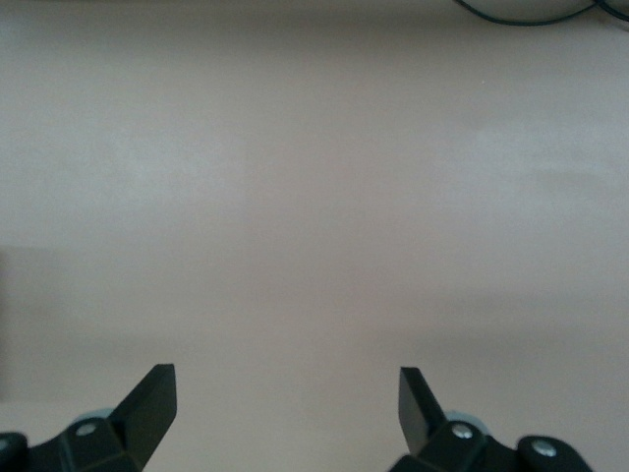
Can you see whether point x=122, y=28 or point x=447, y=435 is farther from the camera?
point x=122, y=28
What distance is point x=555, y=204 from the camera at?
590 millimeters
distance from camera to point x=82, y=34?
574 millimeters
If I'm looking through this camera, how far away is point x=280, y=210?
591 millimeters
Is point x=366, y=199 less than 960 millimeters out from the lens? True or false?
true
What depth would a depth sensor at the camera report for point x=213, y=432?
614 millimeters
Roughly how far is point x=366, y=199 from point x=213, y=432 in the actual scene?
449 millimeters
